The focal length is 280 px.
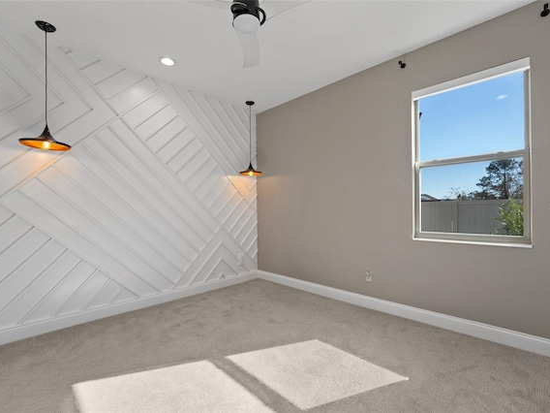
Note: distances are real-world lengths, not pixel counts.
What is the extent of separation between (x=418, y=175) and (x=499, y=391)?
1.88 metres

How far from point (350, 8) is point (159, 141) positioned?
2.46m

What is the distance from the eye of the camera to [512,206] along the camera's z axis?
7.84ft

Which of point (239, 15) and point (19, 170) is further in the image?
point (19, 170)

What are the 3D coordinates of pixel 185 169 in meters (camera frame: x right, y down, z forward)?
(-1.18, -0.49, 3.63)

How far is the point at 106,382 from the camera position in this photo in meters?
1.87

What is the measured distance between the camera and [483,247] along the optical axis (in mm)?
2433

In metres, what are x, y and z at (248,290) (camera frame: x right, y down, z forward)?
(-0.38, 1.19, 3.91)

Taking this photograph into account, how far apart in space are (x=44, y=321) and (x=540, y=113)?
15.2 ft

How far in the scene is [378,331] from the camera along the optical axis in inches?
103

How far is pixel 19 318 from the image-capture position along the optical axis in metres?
2.48

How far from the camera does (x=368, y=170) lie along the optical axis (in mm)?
3225

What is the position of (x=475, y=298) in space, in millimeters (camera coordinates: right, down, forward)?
(1785, 814, 2472)

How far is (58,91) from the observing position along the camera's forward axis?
8.77 feet

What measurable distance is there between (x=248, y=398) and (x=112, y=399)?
2.73 feet

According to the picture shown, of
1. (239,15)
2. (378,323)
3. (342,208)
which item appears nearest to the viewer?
(239,15)

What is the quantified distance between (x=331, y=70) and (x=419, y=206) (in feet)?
5.97

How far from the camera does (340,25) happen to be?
7.97 ft

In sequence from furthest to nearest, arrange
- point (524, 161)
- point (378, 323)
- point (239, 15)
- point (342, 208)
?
point (342, 208) → point (378, 323) → point (524, 161) → point (239, 15)

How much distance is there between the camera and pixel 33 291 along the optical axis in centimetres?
254

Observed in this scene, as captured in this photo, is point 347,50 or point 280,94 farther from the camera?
point 280,94

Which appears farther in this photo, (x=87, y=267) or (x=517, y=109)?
(x=87, y=267)

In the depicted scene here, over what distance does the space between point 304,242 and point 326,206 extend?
0.65m
